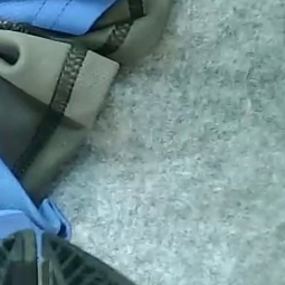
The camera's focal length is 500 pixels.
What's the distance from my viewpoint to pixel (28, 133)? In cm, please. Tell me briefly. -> About 18.8cm.
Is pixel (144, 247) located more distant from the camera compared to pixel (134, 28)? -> yes
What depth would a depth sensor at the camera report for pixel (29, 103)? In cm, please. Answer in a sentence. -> The depth is 18.2cm.
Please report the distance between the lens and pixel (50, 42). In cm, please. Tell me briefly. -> 17.0cm, roughly.
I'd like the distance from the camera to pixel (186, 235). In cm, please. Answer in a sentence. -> It's roughly 21.2cm from the lens.
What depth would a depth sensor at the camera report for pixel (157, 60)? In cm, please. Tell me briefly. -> About 20.3cm from the camera.
